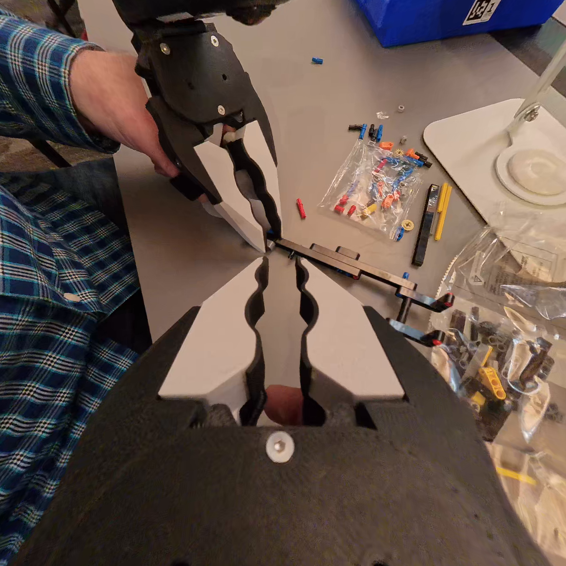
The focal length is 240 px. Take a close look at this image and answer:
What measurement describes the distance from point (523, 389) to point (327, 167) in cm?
27.6

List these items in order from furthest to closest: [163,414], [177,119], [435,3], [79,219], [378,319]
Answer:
1. [435,3]
2. [79,219]
3. [177,119]
4. [378,319]
5. [163,414]

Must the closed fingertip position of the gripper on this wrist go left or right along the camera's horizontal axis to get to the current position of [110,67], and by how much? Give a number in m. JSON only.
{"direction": "left", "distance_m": 0.123}

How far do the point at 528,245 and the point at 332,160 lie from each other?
22.0 cm

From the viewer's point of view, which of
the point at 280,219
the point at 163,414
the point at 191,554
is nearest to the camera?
the point at 191,554

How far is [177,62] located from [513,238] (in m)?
0.33

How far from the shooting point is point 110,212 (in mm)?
311

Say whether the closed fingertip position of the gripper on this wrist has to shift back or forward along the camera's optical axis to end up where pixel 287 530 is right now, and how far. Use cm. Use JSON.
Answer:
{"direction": "back", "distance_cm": 11.3}

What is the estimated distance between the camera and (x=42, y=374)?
0.18 meters

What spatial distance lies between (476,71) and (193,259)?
46.6 cm

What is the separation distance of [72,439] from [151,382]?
0.738ft

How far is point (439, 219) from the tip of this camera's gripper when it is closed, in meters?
0.20

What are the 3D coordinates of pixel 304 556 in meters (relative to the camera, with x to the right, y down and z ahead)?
(0.003, 0.043, 0.037)

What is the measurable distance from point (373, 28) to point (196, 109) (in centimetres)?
38.9

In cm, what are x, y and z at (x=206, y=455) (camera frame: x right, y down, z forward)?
(-1.6, 3.5, 4.8)

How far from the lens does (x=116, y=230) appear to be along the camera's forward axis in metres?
0.30

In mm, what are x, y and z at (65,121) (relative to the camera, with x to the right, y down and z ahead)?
(-172, -127, 187)

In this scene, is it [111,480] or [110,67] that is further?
[110,67]

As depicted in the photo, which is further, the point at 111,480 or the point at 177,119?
the point at 177,119

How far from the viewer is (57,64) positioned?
0.546ft

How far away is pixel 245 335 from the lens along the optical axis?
81mm

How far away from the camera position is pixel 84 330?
0.20 metres

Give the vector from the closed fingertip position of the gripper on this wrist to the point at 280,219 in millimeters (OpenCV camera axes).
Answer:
(-3, -47, 77)

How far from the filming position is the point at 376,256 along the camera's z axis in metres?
0.24

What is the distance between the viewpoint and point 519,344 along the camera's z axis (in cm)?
20.2

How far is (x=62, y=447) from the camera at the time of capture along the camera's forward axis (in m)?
0.20

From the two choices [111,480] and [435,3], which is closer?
[111,480]
